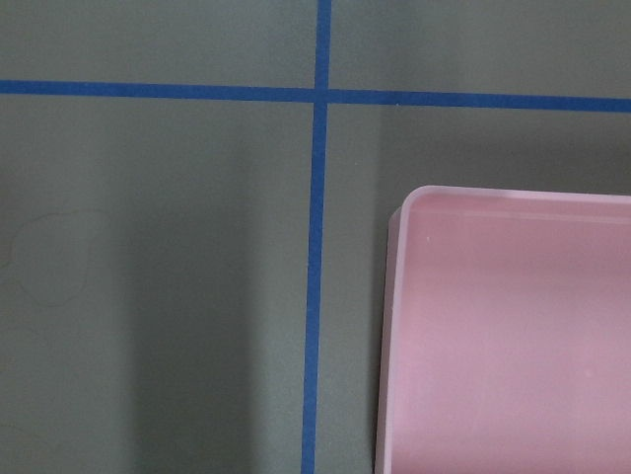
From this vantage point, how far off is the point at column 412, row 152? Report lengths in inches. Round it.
13in.
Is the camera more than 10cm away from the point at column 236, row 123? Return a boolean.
True
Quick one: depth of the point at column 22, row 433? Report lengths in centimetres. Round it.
34cm.
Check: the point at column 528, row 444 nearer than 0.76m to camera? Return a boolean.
True
